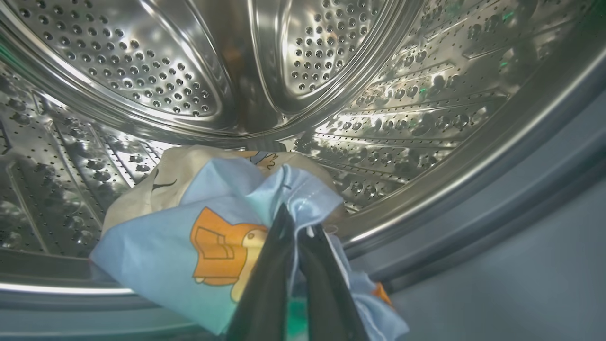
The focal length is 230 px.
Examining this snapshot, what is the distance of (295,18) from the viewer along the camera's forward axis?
0.905ft

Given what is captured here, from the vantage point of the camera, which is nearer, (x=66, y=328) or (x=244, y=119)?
(x=66, y=328)

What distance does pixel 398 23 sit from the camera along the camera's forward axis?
10.68 inches

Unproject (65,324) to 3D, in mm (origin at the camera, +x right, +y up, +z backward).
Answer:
(-111, -67, -101)

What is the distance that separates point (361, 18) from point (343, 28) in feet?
0.085

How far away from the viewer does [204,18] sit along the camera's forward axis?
0.853 feet

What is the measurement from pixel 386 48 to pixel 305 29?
104 mm

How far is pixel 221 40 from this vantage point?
0.277 meters

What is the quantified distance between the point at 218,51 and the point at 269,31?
0.068 m

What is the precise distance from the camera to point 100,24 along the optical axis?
245 millimetres

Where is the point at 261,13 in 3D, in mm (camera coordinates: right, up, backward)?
(-49, 197, -264)

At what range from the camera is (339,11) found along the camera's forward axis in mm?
279

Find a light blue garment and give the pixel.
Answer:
(156, 255)

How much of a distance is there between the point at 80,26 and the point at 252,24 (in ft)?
0.627

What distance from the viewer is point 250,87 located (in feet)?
1.053

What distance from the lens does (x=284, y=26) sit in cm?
27.9
